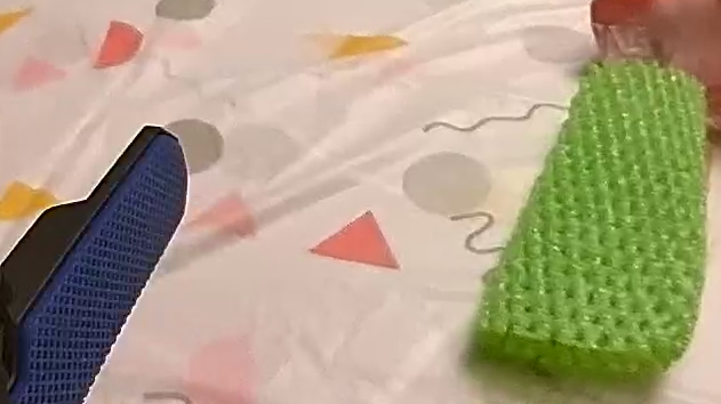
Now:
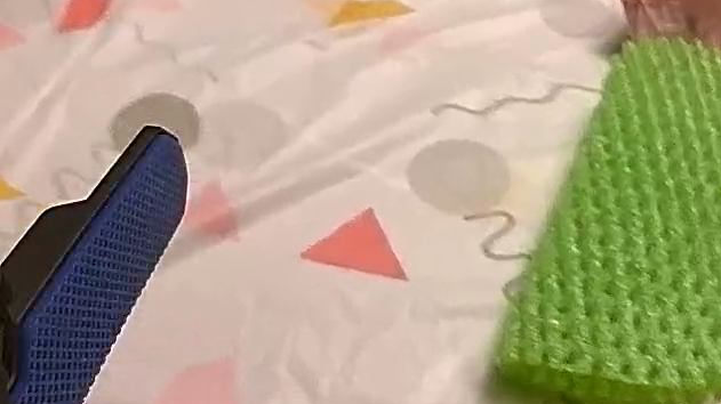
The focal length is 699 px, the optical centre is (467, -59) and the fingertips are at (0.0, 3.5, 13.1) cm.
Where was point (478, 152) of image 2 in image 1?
[464, 163]
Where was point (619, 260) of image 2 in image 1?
[576, 246]
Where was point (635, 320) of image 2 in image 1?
[589, 296]
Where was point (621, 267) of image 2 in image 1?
[577, 252]
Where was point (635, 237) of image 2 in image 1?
[590, 227]
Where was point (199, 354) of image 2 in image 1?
[221, 330]
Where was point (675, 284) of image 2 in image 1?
[625, 266]
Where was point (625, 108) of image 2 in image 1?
[586, 121]
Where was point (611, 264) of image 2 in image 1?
[569, 250]
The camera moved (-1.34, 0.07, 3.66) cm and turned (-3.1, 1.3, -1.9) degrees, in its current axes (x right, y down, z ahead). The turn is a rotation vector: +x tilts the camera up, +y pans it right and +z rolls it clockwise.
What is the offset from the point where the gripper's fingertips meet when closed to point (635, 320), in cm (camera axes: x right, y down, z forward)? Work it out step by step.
Match in image 1: (589, 296)
Lens distortion: too large to triangulate
Depth: about 14.7 cm
Right of the camera: about 4.1 cm
Down from the camera: about 9.2 cm
Offset = (right, down, depth) - fingertips = (4.1, 9.2, 14.7) - (0.0, 3.5, 13.1) = (4.1, 5.7, 1.6) cm
Would the fingertips close on that exact spot? no
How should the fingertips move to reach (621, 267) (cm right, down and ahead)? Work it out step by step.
Match in image 1: (577, 252)
Lens distortion: too large to triangulate
Depth: about 15.9 cm
Right of the camera: about 3.9 cm
Down from the camera: about 8.2 cm
Offset = (right, down, depth) - fingertips = (3.9, 8.2, 15.9) - (0.0, 3.5, 13.1) = (3.9, 4.7, 2.8) cm
Would the fingertips close on that exact spot? no
